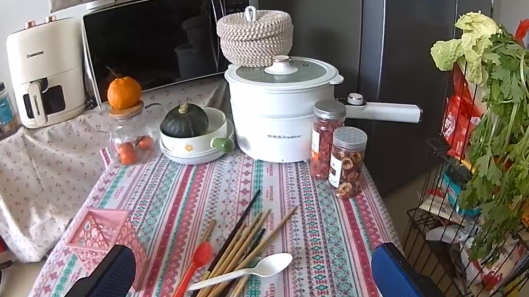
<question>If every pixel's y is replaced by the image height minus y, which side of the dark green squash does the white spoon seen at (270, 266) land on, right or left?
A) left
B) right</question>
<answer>B) right</answer>
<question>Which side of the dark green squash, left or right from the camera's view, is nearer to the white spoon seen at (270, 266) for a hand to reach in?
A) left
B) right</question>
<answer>B) right</answer>
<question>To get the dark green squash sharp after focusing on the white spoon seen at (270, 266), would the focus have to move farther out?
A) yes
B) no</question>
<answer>A) yes</answer>
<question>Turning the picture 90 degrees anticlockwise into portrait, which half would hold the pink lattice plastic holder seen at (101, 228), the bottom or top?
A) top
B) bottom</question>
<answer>B) bottom</answer>
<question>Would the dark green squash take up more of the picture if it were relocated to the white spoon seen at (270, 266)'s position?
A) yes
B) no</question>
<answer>A) yes</answer>
